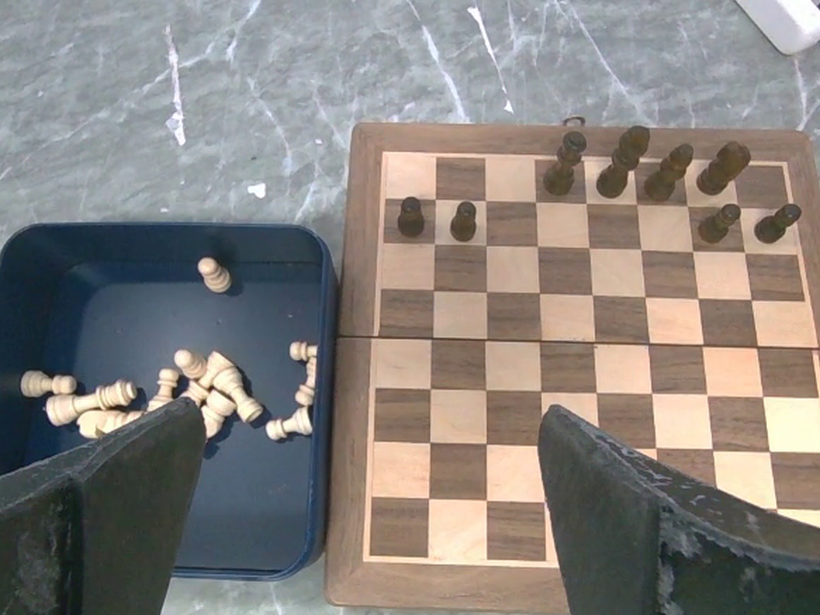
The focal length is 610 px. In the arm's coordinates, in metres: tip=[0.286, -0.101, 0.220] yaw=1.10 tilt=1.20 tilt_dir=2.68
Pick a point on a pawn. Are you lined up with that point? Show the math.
Pawn: pixel (774, 224)
Spot straight below the gripper: (386, 481)
Gap right in the picture ≈ 0.222 m
Gap up in the picture ≈ 0.146 m
Picture right, in the arm's axes = (cos(yaw), sin(yaw)) = (cos(1.10), sin(1.10)) = (0.454, 0.891)
Picture up, in the arm's axes = (-sin(yaw), cos(yaw)) = (-0.891, 0.454)
Move = gap right · picture right + gap up · picture up = 0.222 · (0.454, 0.891) + 0.146 · (-0.891, 0.454) = (-0.029, 0.264) m
Goal = tip + move = (0.286, -0.101) + (-0.029, 0.264) = (0.257, 0.163) m
Length of the move = √((-0.029)² + 0.264²) = 0.266 m
Lined up (within 0.02 m)? 0.266 ≥ 0.02, so no
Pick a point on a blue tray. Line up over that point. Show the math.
Blue tray: pixel (103, 301)
Spot straight below the gripper: (386, 481)
Gap right in the picture ≈ -0.183 m
Gap up in the picture ≈ 0.110 m
Picture right, in the arm's axes = (cos(yaw), sin(yaw)) = (cos(1.10), sin(1.10)) = (0.454, 0.891)
Picture up, in the arm's axes = (-sin(yaw), cos(yaw)) = (-0.891, 0.454)
Move = gap right · picture right + gap up · picture up = -0.183 · (0.454, 0.891) + 0.110 · (-0.891, 0.454) = (-0.181, -0.113) m
Goal = tip + move = (0.286, -0.101) + (-0.181, -0.113) = (0.105, -0.214) m
Length of the move = √((-0.181)² + (-0.113)²) = 0.213 m
Lined up to begin with (within 0.02 m)? 0.213 ≥ 0.02, so no
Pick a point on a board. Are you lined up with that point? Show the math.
Board: pixel (599, 315)
Spot straight below the gripper: (386, 481)
Gap right in the picture ≈ 0.121 m
Gap up in the picture ≈ 0.094 m
Picture right, in the arm's axes = (cos(yaw), sin(yaw)) = (cos(1.10), sin(1.10)) = (0.454, 0.891)
Picture up, in the arm's axes = (-sin(yaw), cos(yaw)) = (-0.891, 0.454)
Move = gap right · picture right + gap up · picture up = 0.121 · (0.454, 0.891) + 0.094 · (-0.891, 0.454) = (-0.029, 0.150) m
Goal = tip + move = (0.286, -0.101) + (-0.029, 0.150) = (0.257, 0.049) m
Length of the move = √((-0.029)² + 0.150²) = 0.153 m
Lined up (within 0.02 m)? 0.153 ≥ 0.02, so no
